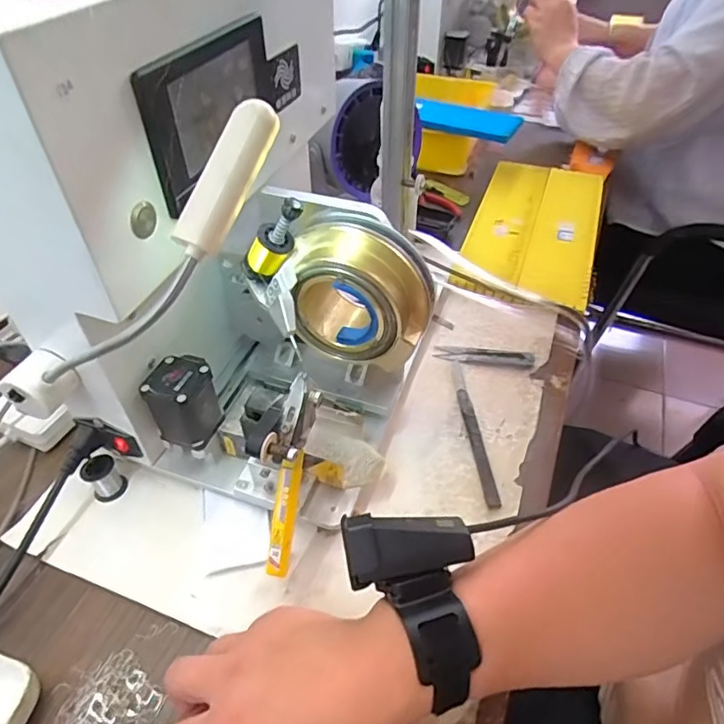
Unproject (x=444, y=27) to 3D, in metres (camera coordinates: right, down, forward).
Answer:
(0.149, -0.602, 0.951)

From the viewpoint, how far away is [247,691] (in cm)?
28.7

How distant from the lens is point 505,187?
794mm

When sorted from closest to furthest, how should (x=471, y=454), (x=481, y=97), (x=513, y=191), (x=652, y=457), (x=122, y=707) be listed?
1. (x=122, y=707)
2. (x=471, y=454)
3. (x=652, y=457)
4. (x=513, y=191)
5. (x=481, y=97)

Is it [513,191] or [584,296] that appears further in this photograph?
[513,191]

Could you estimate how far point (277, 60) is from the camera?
401 mm

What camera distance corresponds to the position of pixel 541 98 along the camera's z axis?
0.992 m

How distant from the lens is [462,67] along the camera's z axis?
97.7cm

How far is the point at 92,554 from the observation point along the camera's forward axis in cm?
41.6

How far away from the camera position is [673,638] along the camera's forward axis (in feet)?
0.989

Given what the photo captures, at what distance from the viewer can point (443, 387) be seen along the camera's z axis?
21.29 inches

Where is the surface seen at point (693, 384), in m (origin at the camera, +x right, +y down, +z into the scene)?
(0.911, 0.062, 1.454)

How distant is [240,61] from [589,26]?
965mm

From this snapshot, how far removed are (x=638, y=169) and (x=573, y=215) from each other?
234mm

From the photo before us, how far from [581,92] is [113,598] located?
2.974ft

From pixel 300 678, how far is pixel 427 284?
26.1cm

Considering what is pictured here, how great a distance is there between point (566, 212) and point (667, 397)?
92.2cm

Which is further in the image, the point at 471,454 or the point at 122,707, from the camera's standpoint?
the point at 471,454

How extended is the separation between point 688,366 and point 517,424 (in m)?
1.250

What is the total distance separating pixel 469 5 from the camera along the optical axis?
0.973 metres

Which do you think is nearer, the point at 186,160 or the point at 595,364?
the point at 186,160

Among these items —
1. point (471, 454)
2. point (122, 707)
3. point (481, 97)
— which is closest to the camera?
point (122, 707)

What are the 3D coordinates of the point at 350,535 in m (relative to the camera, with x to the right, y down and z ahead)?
(-0.007, 0.102, 0.310)
